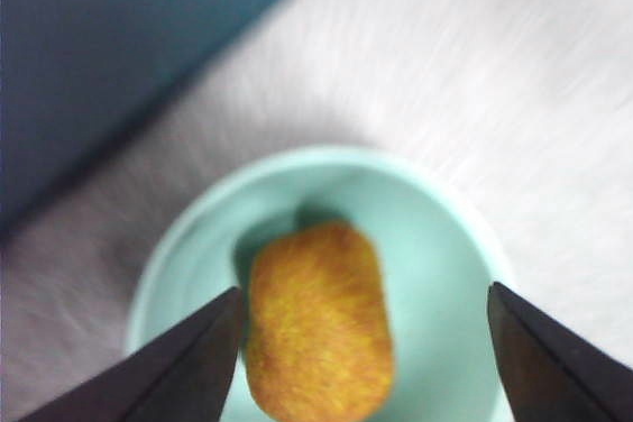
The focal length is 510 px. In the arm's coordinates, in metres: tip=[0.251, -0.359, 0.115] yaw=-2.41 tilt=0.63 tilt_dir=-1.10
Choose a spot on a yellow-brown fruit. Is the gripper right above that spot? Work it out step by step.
Yellow-brown fruit: pixel (320, 322)
Where the gripper would land: (345, 301)
Offset right in the image ≈ -0.008 m
Offset up in the image ≈ -0.006 m
Image right, in the arm's axes = (cos(yaw), sin(yaw)) = (cos(-2.41), sin(-2.41)) = (-0.744, -0.668)
Image up, in the arm's axes = (-sin(yaw), cos(yaw)) = (0.668, -0.744)
Move = offset right * image right + offset up * image up = -0.008 * (-0.744, -0.668) + (-0.006) * (0.668, -0.744) = (0.002, 0.010) m
Target = tip + move = (0.251, -0.359) + (0.002, 0.010) = (0.253, -0.349) m
Distance to move = sqrt(0.002^2 + 0.010^2) = 0.010 m
Lined up (within 0.02 m)? 0.010 < 0.02, so yes
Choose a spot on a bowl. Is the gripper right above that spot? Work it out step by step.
Bowl: pixel (445, 244)
Where the gripper would land: (345, 301)
Offset right in the image ≈ 0.039 m
Offset up in the image ≈ 0.020 m
Image right, in the arm's axes = (cos(yaw), sin(yaw)) = (cos(-2.41), sin(-2.41)) = (-0.744, -0.668)
Image up, in the arm's axes = (-sin(yaw), cos(yaw)) = (0.668, -0.744)
Move = offset right * image right + offset up * image up = 0.039 * (-0.744, -0.668) + 0.020 * (0.668, -0.744) = (-0.016, -0.041) m
Target = tip + move = (0.251, -0.359) + (-0.016, -0.041) = (0.235, -0.400) m
Distance to move = sqrt((-0.016)^2 + (-0.041)^2) = 0.044 m
Lined up (within 0.02 m)? 0.044 >= 0.02, so no
